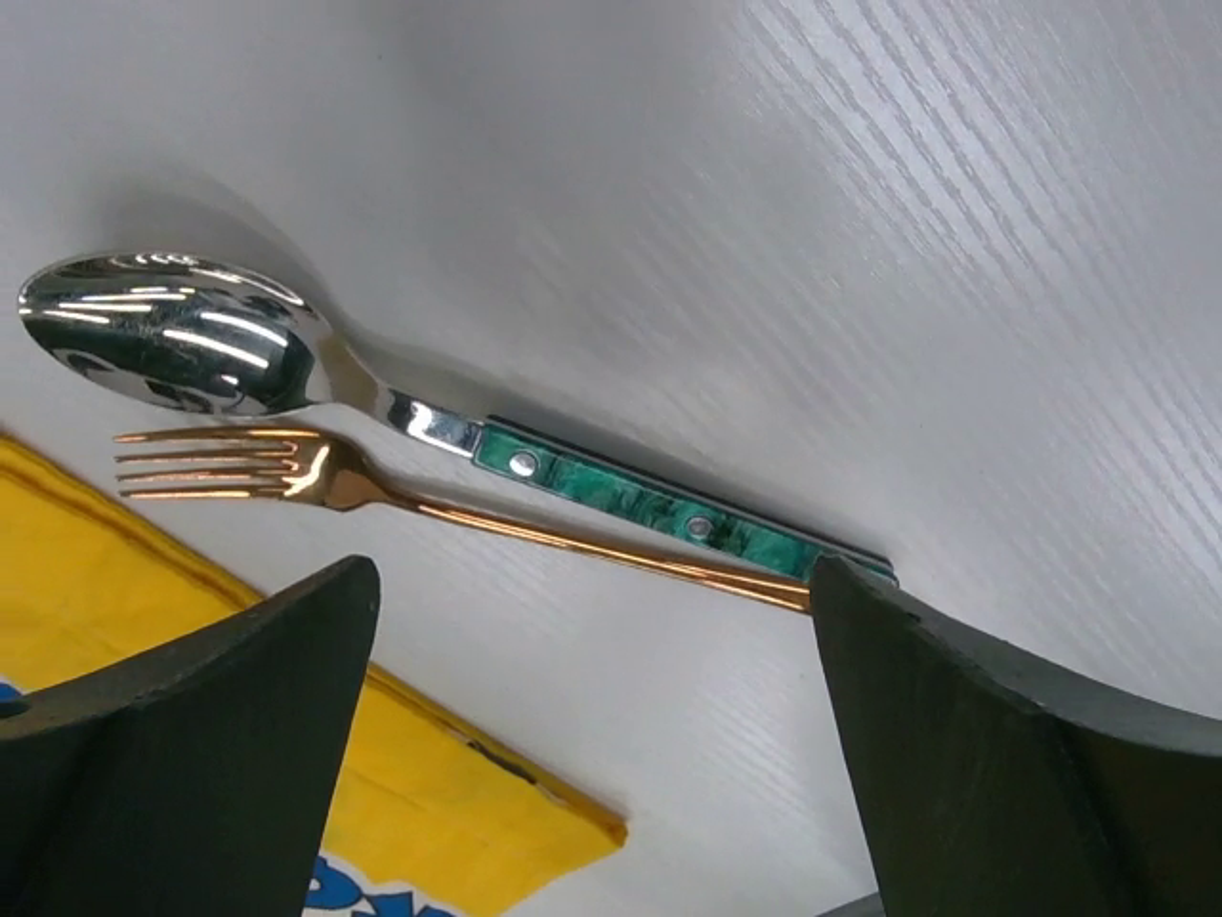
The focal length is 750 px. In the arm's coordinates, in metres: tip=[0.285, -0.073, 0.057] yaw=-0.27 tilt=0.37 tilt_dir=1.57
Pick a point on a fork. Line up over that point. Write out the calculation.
Fork: at (308, 467)
Where the gripper would land: (610, 469)
Gap right in the image: about -0.080 m
Gap up in the image: about -0.007 m
Image right, in the arm's axes = (cos(yaw), sin(yaw)) = (cos(-0.27), sin(-0.27)) = (0.964, -0.267)
Image up, in the arm's axes = (-sin(yaw), cos(yaw)) = (0.267, 0.964)
Move = gap right * image right + gap up * image up = -0.080 * (0.964, -0.267) + (-0.007) * (0.267, 0.964) = (-0.079, 0.015) m
Target = tip + move = (0.285, -0.073) + (-0.079, 0.015) = (0.206, -0.058) m
Distance to move = sqrt((-0.079)^2 + 0.015^2) = 0.080 m
Lined up already (within 0.02 m)? 0.080 >= 0.02, so no
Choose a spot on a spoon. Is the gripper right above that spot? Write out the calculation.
Spoon: at (184, 333)
Where the gripper would land: (610, 469)
Gap right in the image: about -0.088 m
Gap up in the image: about 0.038 m
Image right, in the arm's axes = (cos(yaw), sin(yaw)) = (cos(-0.27), sin(-0.27)) = (0.964, -0.267)
Image up, in the arm's axes = (-sin(yaw), cos(yaw)) = (0.267, 0.964)
Move = gap right * image right + gap up * image up = -0.088 * (0.964, -0.267) + 0.038 * (0.267, 0.964) = (-0.075, 0.060) m
Target = tip + move = (0.285, -0.073) + (-0.075, 0.060) = (0.210, -0.013) m
Distance to move = sqrt((-0.075)^2 + 0.060^2) = 0.096 m
Lined up (within 0.02 m)? 0.096 >= 0.02, so no
